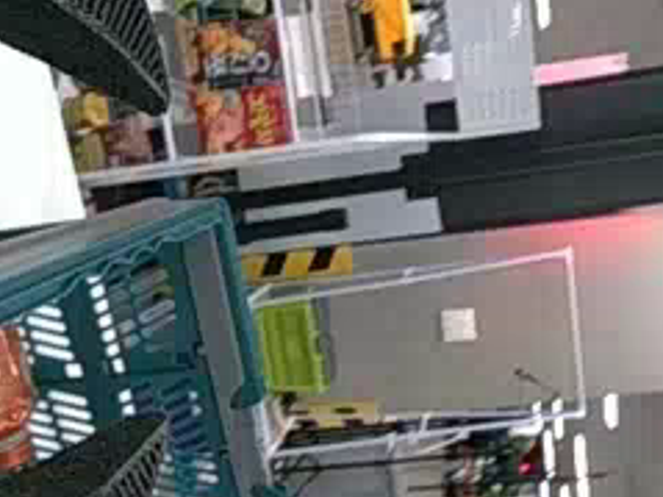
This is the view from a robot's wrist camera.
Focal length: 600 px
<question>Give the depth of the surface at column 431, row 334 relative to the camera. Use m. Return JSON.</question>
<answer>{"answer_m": 2.31}</answer>
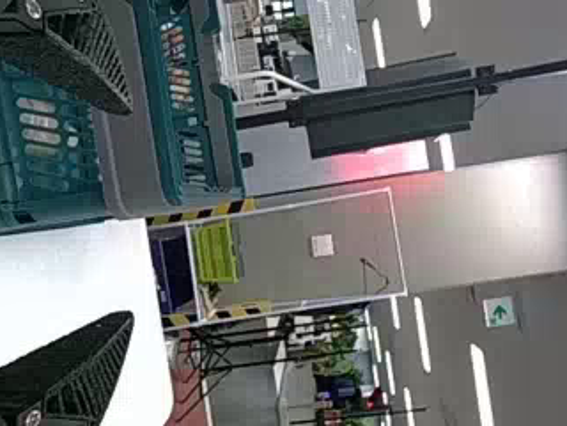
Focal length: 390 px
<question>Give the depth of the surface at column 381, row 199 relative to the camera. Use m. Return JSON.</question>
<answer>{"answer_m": 2.30}</answer>
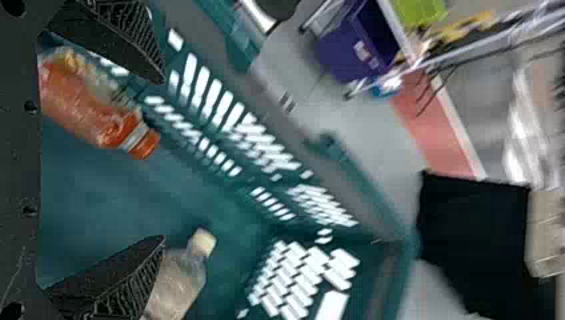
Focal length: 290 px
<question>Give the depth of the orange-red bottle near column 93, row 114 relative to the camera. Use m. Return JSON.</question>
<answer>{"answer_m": 0.29}</answer>
